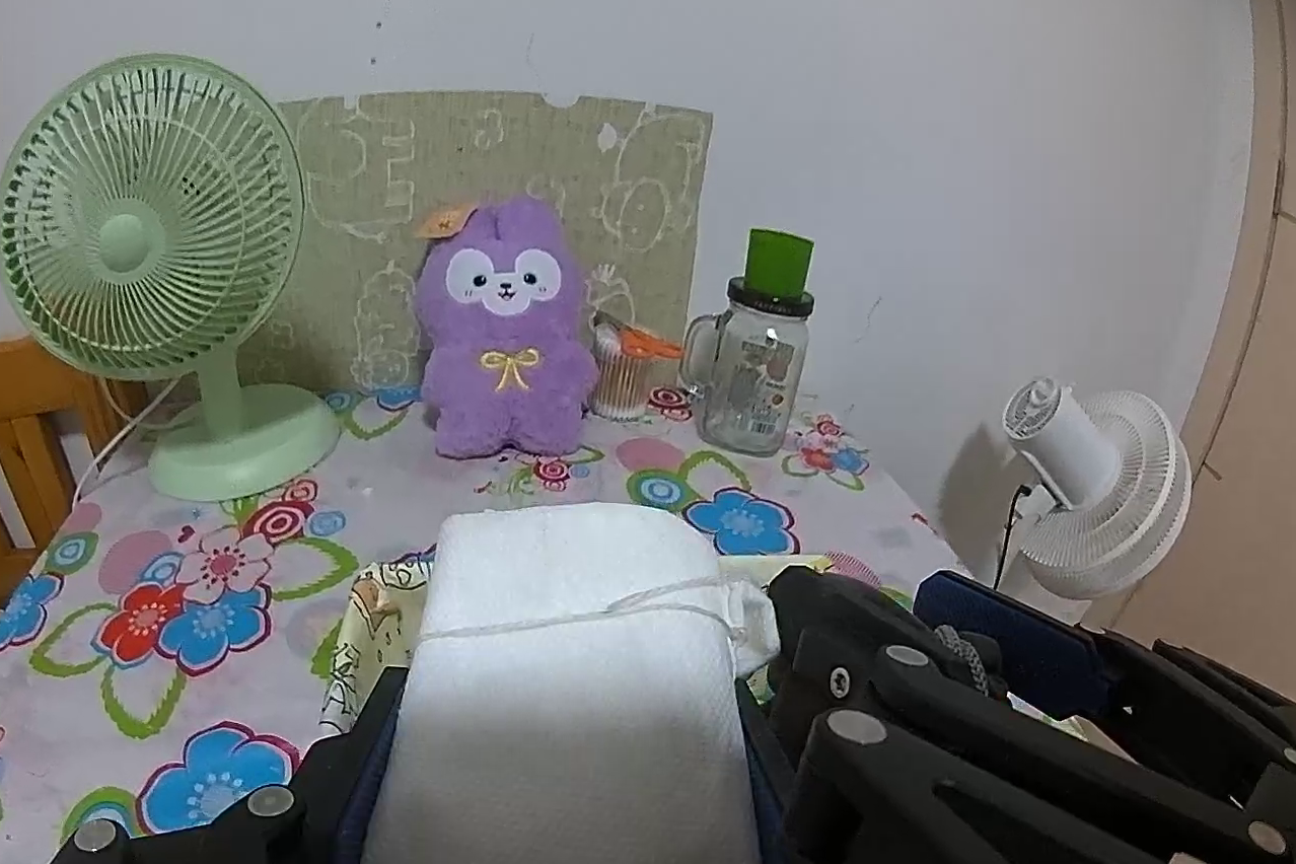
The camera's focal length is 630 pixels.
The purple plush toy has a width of twelve centimetres.
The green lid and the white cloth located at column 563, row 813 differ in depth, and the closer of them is the white cloth.
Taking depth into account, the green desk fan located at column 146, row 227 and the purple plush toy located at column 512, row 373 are twenty-eight centimetres apart.
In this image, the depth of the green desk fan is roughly twenty-six centimetres.
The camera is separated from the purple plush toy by forty-five centimetres.
